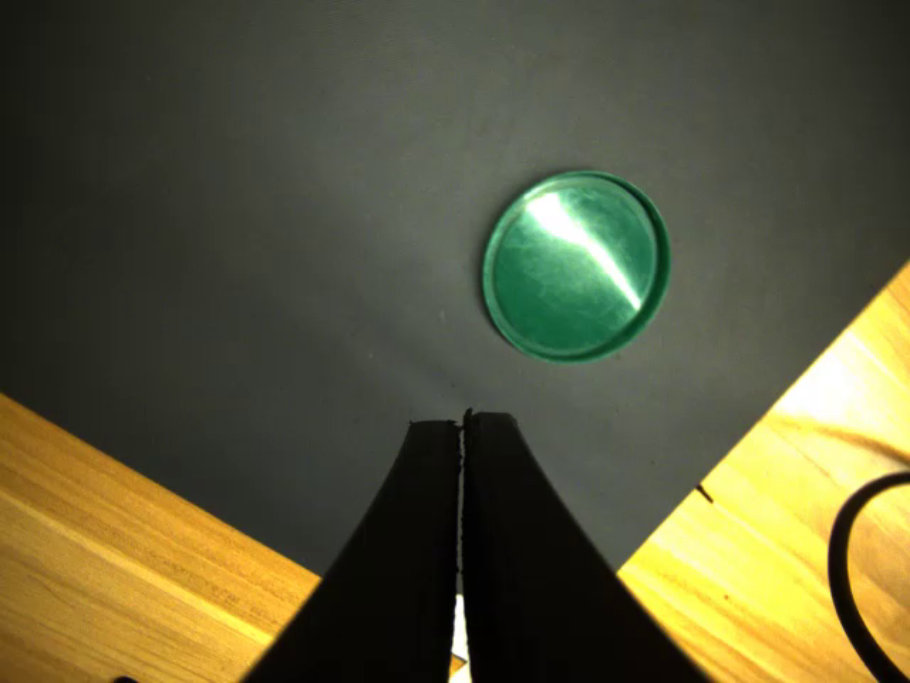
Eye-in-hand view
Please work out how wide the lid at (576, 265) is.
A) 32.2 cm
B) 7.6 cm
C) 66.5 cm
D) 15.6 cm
B)
